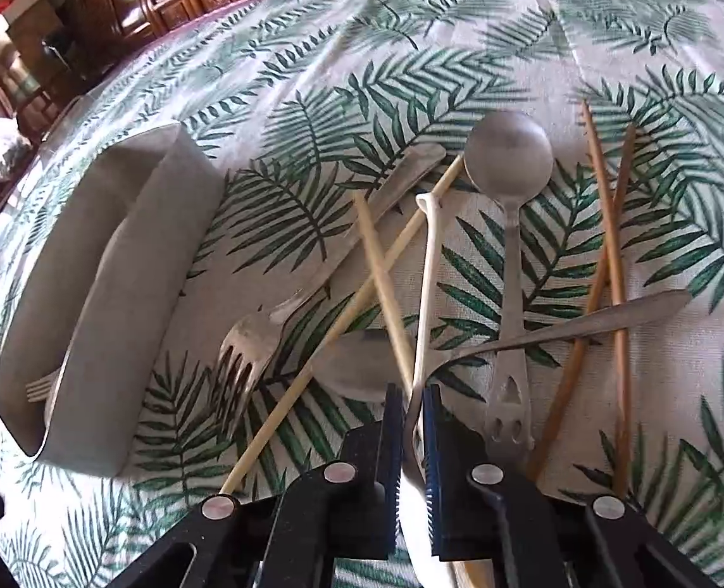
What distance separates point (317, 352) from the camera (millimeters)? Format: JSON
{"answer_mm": 158}
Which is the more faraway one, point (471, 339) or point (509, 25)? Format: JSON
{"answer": "point (509, 25)"}
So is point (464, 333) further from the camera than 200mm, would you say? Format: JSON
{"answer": false}
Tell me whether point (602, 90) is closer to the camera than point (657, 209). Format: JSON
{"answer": false}
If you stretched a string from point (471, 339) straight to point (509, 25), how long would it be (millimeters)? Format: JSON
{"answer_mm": 266}
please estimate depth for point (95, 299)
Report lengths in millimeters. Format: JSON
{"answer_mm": 154}
